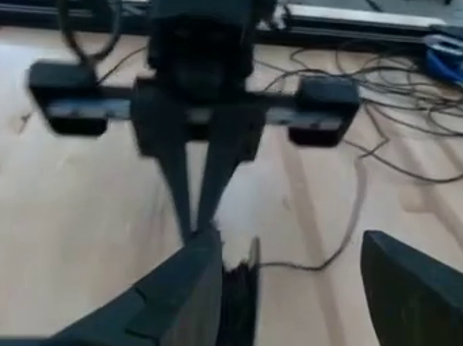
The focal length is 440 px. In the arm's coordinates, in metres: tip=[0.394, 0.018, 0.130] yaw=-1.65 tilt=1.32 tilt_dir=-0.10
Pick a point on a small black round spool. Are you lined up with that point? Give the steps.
Small black round spool: at (241, 277)
Spot straight below the gripper: below the image
Offset right in the image ~ -0.008 m
Offset up in the image ~ 0.072 m
Image right, in the arm's axes = (cos(yaw), sin(yaw)) = (cos(-1.65), sin(-1.65)) = (-0.079, -0.997)
Image up, in the arm's axes = (-sin(yaw), cos(yaw)) = (0.997, -0.079)
Move = offset right * image right + offset up * image up = -0.008 * (-0.079, -0.997) + 0.072 * (0.997, -0.079) = (0.072, 0.002) m
Target = tip + move = (0.394, 0.018) + (0.072, 0.002) = (0.466, 0.020) m
Distance to move = sqrt(0.072**2 + 0.002**2) = 0.072 m
Lined up (within 0.02 m)? 0.072 >= 0.02, so no
